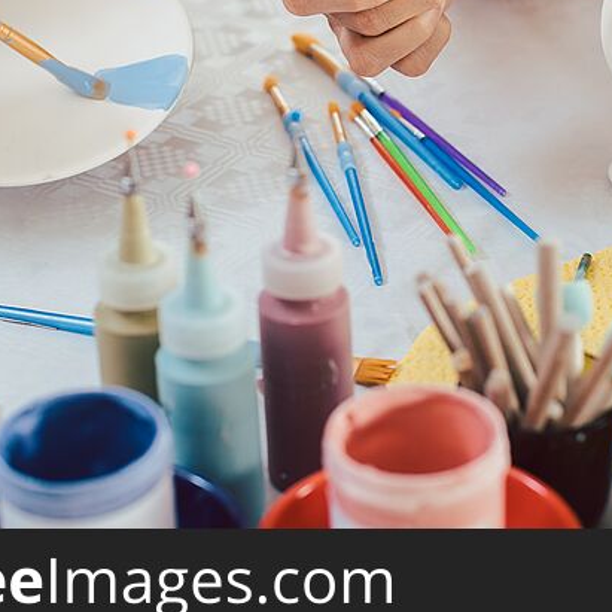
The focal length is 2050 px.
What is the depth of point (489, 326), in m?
0.76
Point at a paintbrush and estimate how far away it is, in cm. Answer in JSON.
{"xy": [99, 88], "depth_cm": 107.7}
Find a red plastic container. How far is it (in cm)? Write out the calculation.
Pixel: (517, 507)
Edges: (270, 507), (568, 507)
Apparent size = 568 - 270 = 298 px
Physical size ~ 11.3 cm
Distance from the camera = focal length * physical size / apparent size = 2050 * 11.3 / 298 = 77.7 cm
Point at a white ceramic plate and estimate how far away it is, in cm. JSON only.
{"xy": [8, 93], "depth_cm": 109.4}
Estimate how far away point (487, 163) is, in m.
1.08
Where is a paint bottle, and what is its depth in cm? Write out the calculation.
Pixel: (213, 381)
Edges: (192, 203), (249, 524)
Apparent size = sqrt((249 - 192)**2 + (524 - 203)**2) = 326 px
Physical size ~ 12.6 cm
Distance from the camera = focal length * physical size / apparent size = 2050 * 12.6 / 326 = 79.2 cm
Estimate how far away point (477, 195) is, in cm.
105.0
